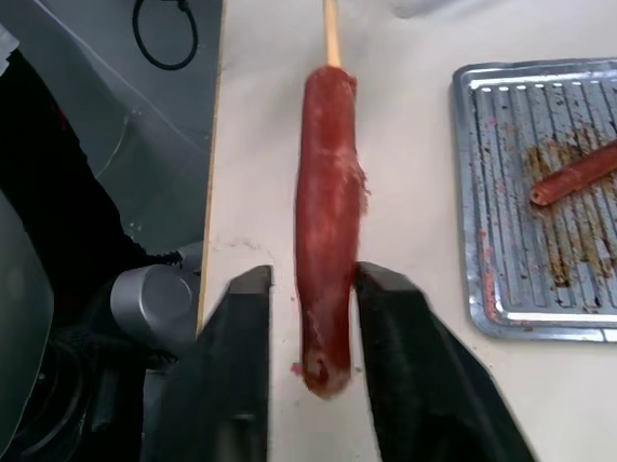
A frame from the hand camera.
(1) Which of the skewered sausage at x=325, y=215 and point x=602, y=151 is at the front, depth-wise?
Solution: the skewered sausage at x=325, y=215
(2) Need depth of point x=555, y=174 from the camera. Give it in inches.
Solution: approx. 10.1 inches
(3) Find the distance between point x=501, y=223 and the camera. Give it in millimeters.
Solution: approx. 258 millimeters
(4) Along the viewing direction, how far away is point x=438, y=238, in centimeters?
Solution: approx. 26.8 centimeters
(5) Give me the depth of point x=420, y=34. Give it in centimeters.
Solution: approx. 38.4 centimeters
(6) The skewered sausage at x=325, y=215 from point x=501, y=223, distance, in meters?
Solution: approx. 0.198 meters
